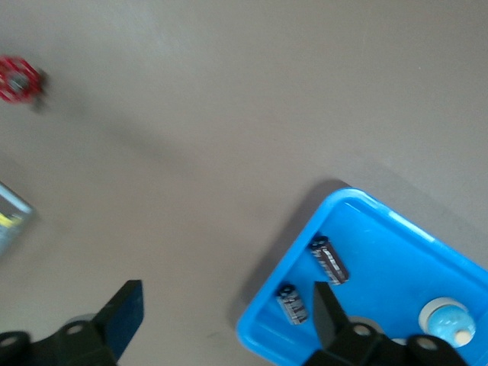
Input: Looking at the image, how far left or right of the fingertips is the capacitors @ column 293, row 302?
Output: To line the gripper up with the capacitors @ column 293, row 302, it needs to move 7.1 cm right.
Input: Please report the distance between the fingertips and the bell @ column 450, row 320.
Output: The bell @ column 450, row 320 is located 37.9 cm from the end effector's fingertips.
Input: How far is the capacitors @ column 293, row 302 in front of your fingers, counting only the direction they point?
Output: The remaining forward travel before the fingers are even with the capacitors @ column 293, row 302 is 21.5 cm.
Input: How much should the hand move up or down, in its own frame, to line up with the capacitors @ column 293, row 302?
Output: In the gripper frame, the vertical correction needed to align with the capacitors @ column 293, row 302 is 11.0 cm down.
